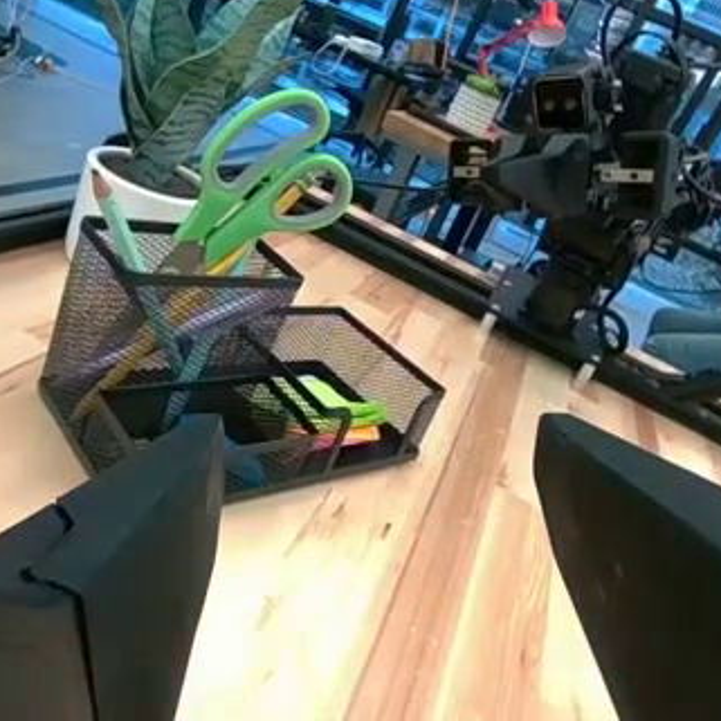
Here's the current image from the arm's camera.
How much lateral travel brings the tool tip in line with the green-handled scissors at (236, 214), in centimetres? left by 5.4
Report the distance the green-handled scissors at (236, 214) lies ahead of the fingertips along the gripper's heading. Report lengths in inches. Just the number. 11.1
